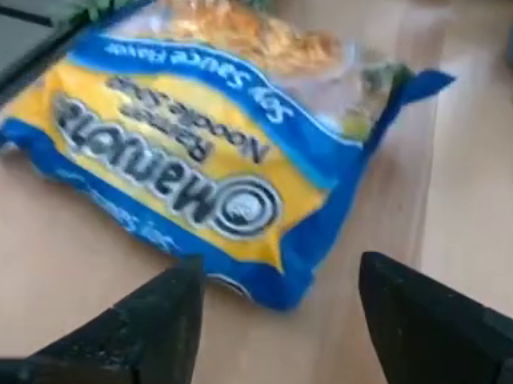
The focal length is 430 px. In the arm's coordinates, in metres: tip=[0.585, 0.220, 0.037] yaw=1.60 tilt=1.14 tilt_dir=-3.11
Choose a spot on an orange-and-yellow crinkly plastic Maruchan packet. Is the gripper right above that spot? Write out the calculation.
Orange-and-yellow crinkly plastic Maruchan packet: at (208, 114)
Spot straight below the gripper: (277, 297)
Gap right in the picture ≈ -0.021 m
Gap up in the picture ≈ 0.058 m
Picture right, in the arm's axes = (cos(yaw), sin(yaw)) = (cos(1.60), sin(1.60)) = (-0.029, 1.000)
Picture up, in the arm's axes = (-sin(yaw), cos(yaw)) = (-1.000, -0.029)
Move = gap right × picture right + gap up × picture up = -0.021 × (-0.029, 1.000) + 0.058 × (-1.000, -0.029) = (-0.057, -0.023) m
Target = tip + move = (0.585, 0.220) + (-0.057, -0.023) = (0.528, 0.197) m
Length of the move = √((-0.057)² + (-0.023)²) = 0.061 m
Lined up (within 0.02 m)? 0.061 ≥ 0.02, so no
